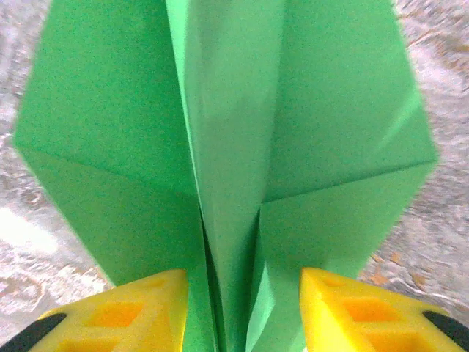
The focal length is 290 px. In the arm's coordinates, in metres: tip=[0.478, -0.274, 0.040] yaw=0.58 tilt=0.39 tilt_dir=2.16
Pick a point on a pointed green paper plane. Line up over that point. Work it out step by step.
Pointed green paper plane: pixel (234, 146)
Where the gripper would land: (242, 282)
Error right in the image ≈ -0.002 m
Error up in the image ≈ 0.043 m
Image right, in the arm's axes = (cos(yaw), sin(yaw)) = (cos(0.58), sin(0.58)) = (0.836, 0.548)
Image up, in the arm's axes = (-sin(yaw), cos(yaw)) = (-0.548, 0.836)
Move = error right × image right + error up × image up = -0.002 × (0.836, 0.548) + 0.043 × (-0.548, 0.836) = (-0.025, 0.035) m
Goal = tip + move = (0.478, -0.274) + (-0.025, 0.035) = (0.453, -0.239) m
Length of the move = √((-0.025)² + 0.035²) = 0.043 m
Lined up already (within 0.02 m)? 0.043 ≥ 0.02, so no
